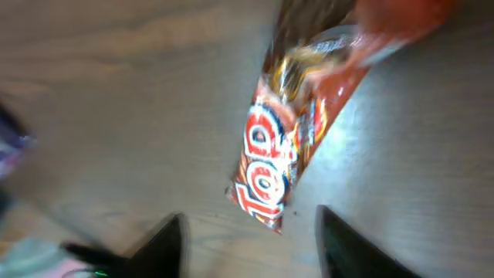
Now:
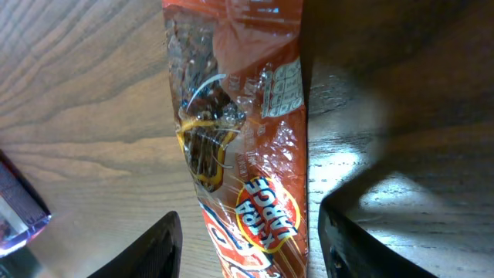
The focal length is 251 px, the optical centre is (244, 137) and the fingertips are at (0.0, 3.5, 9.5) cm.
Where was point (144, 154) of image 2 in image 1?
[152, 40]
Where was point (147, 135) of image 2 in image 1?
[156, 16]
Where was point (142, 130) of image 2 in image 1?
[150, 12]
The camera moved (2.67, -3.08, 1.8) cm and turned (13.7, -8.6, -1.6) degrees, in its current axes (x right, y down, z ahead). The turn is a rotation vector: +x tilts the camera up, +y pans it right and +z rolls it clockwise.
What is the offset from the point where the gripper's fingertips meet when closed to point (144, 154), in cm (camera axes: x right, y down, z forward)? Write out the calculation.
Match in image 1: (152, 40)
Lens distortion: small
With the camera's turn undone = (152, 40) rotated by (-13.7, 8.6, 1.6) degrees = (199, 105)
Parallax in x = 199 - 144 = 55 px
Pixels from centre = 199 - 244 = -45 px
Depth = (focal length * move right - pixels from centre * move ahead) / parallax = (251 * 2.67 - (-45) * 1.8) / 55 = (670.17 - (-81)) / 55 = 751.17 / 55 = 13.7 cm
Right of the camera = (x - centre x) * depth / focal length = (144 - 244) * 13.7 / 251 = -5.5 cm
Down from the camera = (y - centre y) * depth / focal length = (154 - 137) * 13.7 / 251 = 0.9 cm
Offset = (right, down, depth) - fingertips = (-5.5, 0.9, 13.7) - (0.0, 3.5, 9.5) = (-5.5, -2.6, 4.2) cm
Is that point where the fingertips would close? no
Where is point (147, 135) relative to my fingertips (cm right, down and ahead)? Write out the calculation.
Match in image 1: (156, 16)
Lens distortion: small
With the camera's turn undone = (156, 16) rotated by (-13.7, 8.6, 1.6) degrees = (204, 85)
Parallax in x = 204 - 147 = 57 px
Pixels from centre = 204 - 244 = -40 px
Depth = (focal length * move right - pixels from centre * move ahead) / parallax = (251 * 2.67 - (-40) * 1.8) / 57 = (670.17 - (-72)) / 57 = 742.17 / 57 = 13.0 cm
Right of the camera = (x - centre x) * depth / focal length = (147 - 244) * 13.0 / 251 = -5.0 cm
Down from the camera = (y - centre y) * depth / focal length = (135 - 137) * 13.0 / 251 = -0.1 cm
Offset = (right, down, depth) - fingertips = (-5.0, -0.1, 13.0) - (0.0, 3.5, 9.5) = (-5.0, -3.6, 3.5) cm
Is that point where the fingertips would close? no
